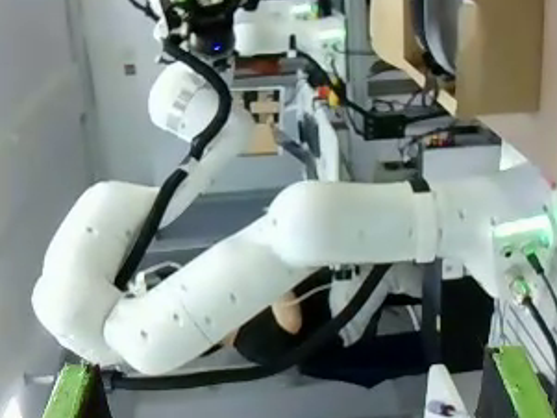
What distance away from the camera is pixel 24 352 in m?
4.01

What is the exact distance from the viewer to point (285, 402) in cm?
436.5

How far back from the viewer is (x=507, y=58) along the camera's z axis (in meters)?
0.58

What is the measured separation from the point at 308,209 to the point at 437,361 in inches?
71.69

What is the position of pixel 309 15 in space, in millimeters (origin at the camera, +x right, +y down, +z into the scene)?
(121, -722, 2453)

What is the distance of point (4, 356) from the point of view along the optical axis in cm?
369.9

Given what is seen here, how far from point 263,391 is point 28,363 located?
1.58 meters

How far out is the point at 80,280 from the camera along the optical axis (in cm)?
91.1

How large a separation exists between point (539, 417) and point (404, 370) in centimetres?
320.3

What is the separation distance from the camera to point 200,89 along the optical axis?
104.8 cm

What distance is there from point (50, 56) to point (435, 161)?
3493 millimetres

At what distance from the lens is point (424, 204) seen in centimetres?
88.4

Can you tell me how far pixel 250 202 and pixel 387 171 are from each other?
9.249 feet

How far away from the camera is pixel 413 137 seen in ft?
8.76

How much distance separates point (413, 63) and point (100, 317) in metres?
0.53

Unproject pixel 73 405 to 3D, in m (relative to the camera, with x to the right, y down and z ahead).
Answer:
(-0.039, 0.038, 0.122)

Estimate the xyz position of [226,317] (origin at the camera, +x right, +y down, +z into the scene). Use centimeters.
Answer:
(-6.7, 14.1, 87.1)

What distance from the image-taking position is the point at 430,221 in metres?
0.88
